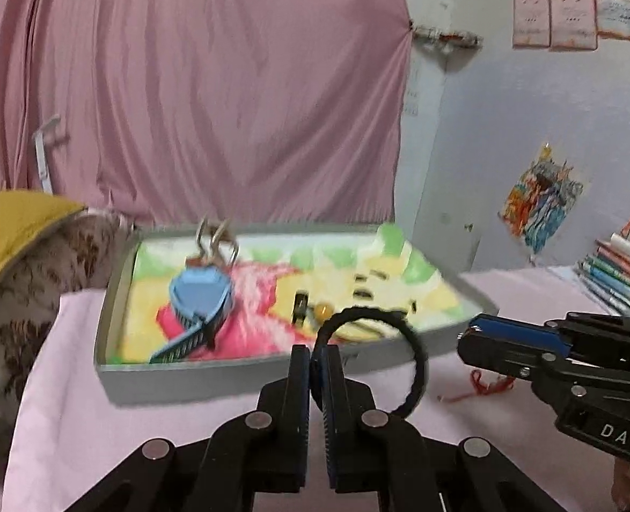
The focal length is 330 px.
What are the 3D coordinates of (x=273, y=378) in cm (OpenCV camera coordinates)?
(-2.7, 8.1, 20.8)

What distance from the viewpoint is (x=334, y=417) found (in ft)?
0.251

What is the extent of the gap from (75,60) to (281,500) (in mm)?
1466

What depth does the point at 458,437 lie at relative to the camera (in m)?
0.192

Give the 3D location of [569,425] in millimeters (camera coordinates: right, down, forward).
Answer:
(99, 64, 86)

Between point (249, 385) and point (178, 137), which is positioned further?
point (178, 137)

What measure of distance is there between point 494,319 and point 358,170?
4.381 feet

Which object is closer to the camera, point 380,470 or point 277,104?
point 380,470

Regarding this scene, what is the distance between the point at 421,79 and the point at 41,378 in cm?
166.1

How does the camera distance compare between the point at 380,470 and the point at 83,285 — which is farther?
the point at 83,285

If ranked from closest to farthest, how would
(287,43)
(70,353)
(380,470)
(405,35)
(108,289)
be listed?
(380,470), (70,353), (108,289), (287,43), (405,35)

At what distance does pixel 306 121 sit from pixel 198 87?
458 mm

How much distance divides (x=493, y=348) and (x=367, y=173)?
1382 mm

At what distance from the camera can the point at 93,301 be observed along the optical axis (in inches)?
10.63

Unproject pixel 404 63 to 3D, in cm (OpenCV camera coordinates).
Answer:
(39.8, -86.7, 126.4)

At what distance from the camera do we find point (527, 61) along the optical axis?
90.6 cm

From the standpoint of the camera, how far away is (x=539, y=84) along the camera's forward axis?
2.899 ft

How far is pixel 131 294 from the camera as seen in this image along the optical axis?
0.289m

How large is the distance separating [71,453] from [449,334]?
0.298 m

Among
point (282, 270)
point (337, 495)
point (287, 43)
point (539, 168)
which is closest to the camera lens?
point (337, 495)

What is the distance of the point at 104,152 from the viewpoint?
1068 mm

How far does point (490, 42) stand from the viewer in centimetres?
105.7

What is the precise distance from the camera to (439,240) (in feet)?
4.995
